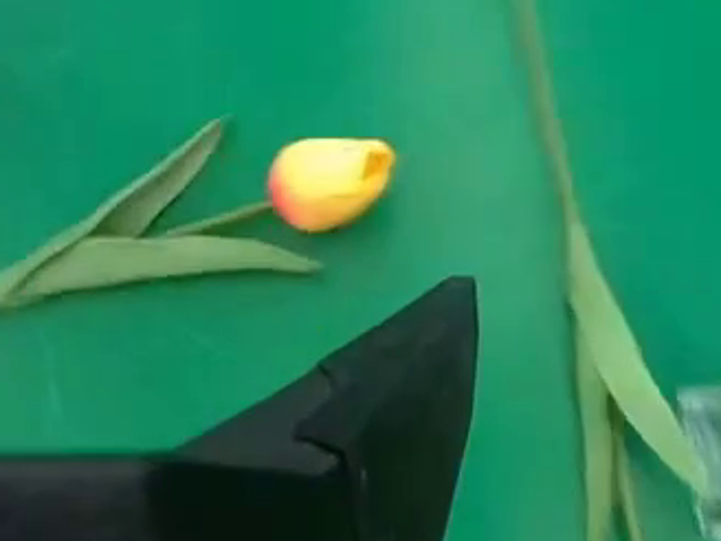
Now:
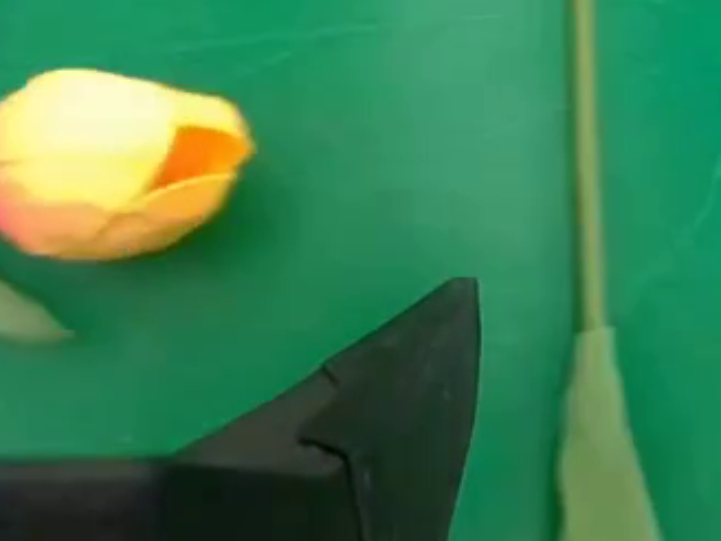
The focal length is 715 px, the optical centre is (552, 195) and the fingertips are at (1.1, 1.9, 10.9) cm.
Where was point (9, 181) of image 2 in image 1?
[291, 190]
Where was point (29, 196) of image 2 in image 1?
[301, 196]
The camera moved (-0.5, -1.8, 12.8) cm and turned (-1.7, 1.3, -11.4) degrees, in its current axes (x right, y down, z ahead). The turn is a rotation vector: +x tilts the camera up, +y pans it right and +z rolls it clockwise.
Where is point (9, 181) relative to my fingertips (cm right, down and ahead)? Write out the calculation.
Same point in image 1: (291, 190)
Lens distortion: small
Corrected for the turn = (291, 190) rotated by (1.7, -1.3, 11.4) degrees = (280, 115)
Shift in x = 280 - 9 = 271 px
Pixels from centre = 280 - 552 = -272 px
Depth = (focal length * move right - pixels from centre * move ahead) / shift = (715 * (-0.5) - (-272) * 12.8) / 271 = (-357.5 - (-3481.6)) / 271 = 3124.1 / 271 = 11.5 cm
Right of the camera = (x - centre x) * depth / focal length = (9 - 552) * 11.5 / 715 = -8.7 cm
Down from the camera = (y - centre y) * depth / focal length = (181 - 195) * 11.5 / 715 = -0.2 cm
From the fingertips = (right, down, depth) - fingertips = (-8.7, -0.2, 11.5) - (1.1, 1.9, 10.9) = (-9.8, -2.1, 0.6) cm
Is that point where the fingertips would close? no
